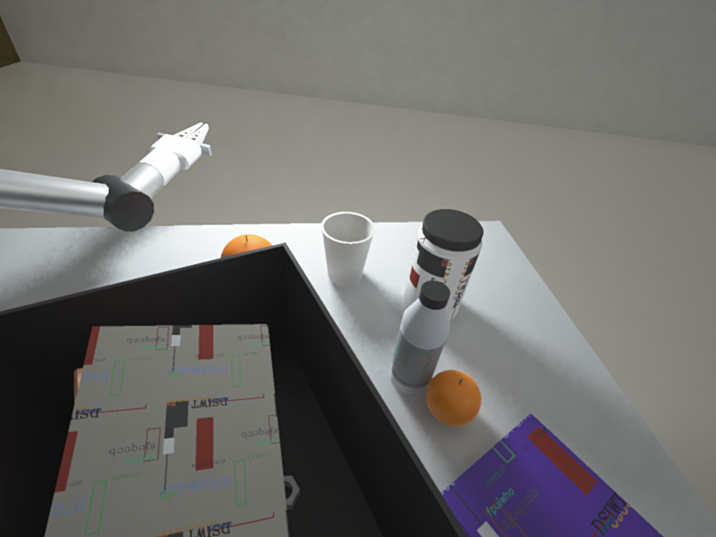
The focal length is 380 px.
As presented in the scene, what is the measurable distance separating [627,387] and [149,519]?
1579 mm

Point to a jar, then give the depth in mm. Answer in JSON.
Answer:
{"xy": [445, 255], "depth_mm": 473}

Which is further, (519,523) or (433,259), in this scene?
(433,259)

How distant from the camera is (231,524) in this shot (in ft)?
0.738

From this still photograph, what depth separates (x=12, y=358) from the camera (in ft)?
1.097

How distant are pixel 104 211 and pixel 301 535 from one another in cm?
48.1

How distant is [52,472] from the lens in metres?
0.346

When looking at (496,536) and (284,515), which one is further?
(496,536)

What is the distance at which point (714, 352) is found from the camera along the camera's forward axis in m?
1.501

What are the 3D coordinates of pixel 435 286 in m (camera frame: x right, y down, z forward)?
(0.080, 0.019, 0.392)

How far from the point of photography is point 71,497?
0.687 feet

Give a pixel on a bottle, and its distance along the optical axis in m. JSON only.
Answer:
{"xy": [421, 339], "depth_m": 0.401}

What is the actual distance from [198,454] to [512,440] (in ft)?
1.112

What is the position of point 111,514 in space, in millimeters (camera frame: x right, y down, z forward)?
(-136, 136, 210)

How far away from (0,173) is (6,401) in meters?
0.306

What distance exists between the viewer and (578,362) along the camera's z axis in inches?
20.86

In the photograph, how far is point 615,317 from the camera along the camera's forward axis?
160.4 centimetres

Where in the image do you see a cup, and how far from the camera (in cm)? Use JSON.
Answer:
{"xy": [343, 253], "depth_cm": 55.1}

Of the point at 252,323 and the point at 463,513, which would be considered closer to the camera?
the point at 463,513

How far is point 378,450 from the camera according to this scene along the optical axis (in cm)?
30.2
